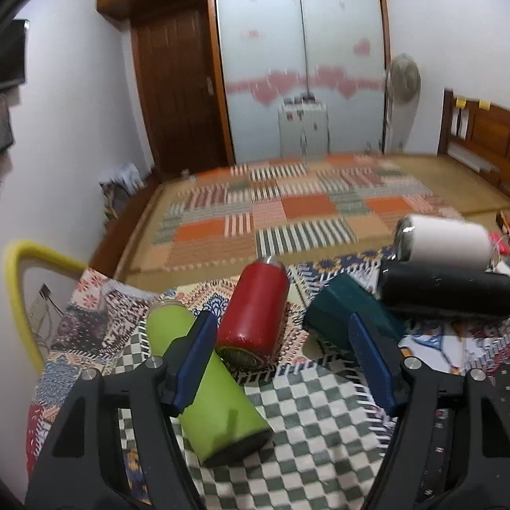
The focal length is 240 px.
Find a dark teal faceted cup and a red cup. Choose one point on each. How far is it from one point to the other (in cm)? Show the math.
Dark teal faceted cup: pixel (336, 316), depth ≈ 20.1 cm
Red cup: pixel (253, 314), depth ≈ 21.9 cm
Offset across the image ≈ 7.3 cm
Depth offset = 21.9 − 20.1 = 1.8 cm
Straight-line distance = √(offset across the image² + depth offset²) = √(7.3² + 1.8²) = 7.5 cm
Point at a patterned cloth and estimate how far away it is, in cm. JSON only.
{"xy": [322, 436], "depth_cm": 16.4}
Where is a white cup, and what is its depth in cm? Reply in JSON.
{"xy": [445, 243], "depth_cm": 24.5}
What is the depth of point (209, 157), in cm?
246.4
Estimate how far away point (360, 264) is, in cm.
33.7
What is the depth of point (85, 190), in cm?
117.4
